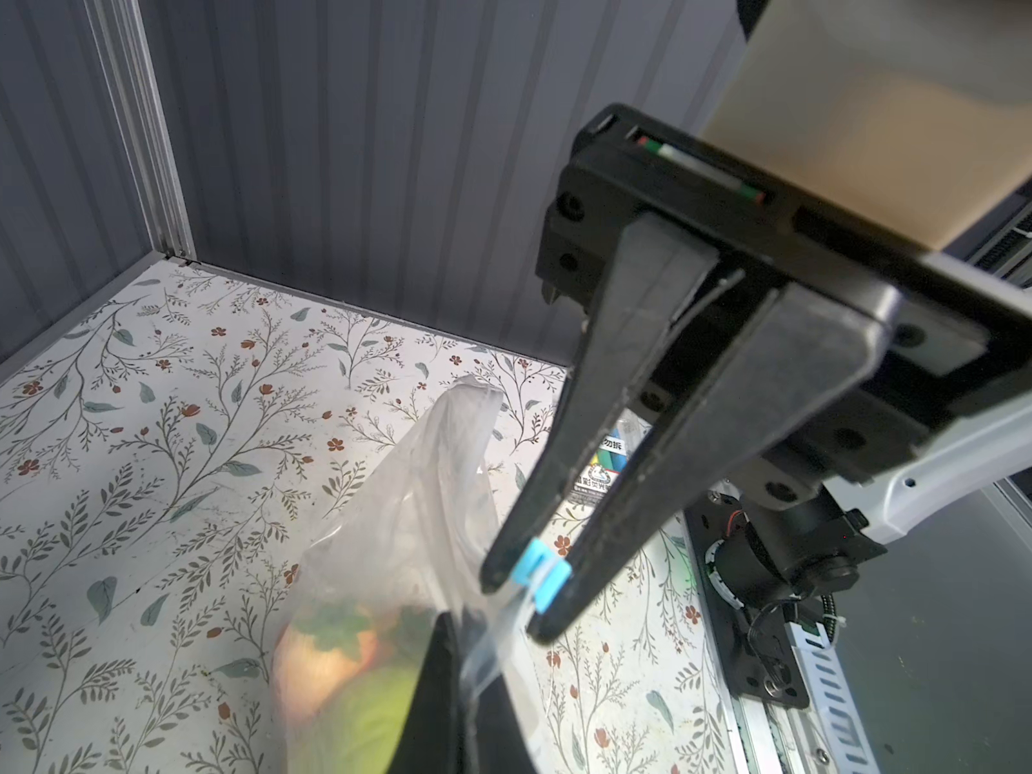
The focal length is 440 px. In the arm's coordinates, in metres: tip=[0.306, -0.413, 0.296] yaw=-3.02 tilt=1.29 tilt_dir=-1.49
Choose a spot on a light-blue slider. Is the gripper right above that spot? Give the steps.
Light-blue slider: pixel (541, 576)
Where the gripper would land: (453, 638)
Gap right in the picture ≈ 0.014 m
Gap up in the picture ≈ 0.003 m
Picture right, in the arm's axes = (cos(yaw), sin(yaw)) = (cos(-3.02), sin(-3.02)) = (-0.993, -0.121)
Picture up, in the arm's axes = (-sin(yaw), cos(yaw)) = (0.121, -0.993)
Move = gap right · picture right + gap up · picture up = 0.014 · (-0.993, -0.121) + 0.003 · (0.121, -0.993) = (-0.014, -0.005) m
New position = tip + move = (0.306, -0.413) + (-0.014, -0.005) = (0.292, -0.418) m
Length of the move = √((-0.014)² + (-0.005)²) = 0.015 m
Lined up (within 0.02 m)? 0.015 < 0.02, so yes
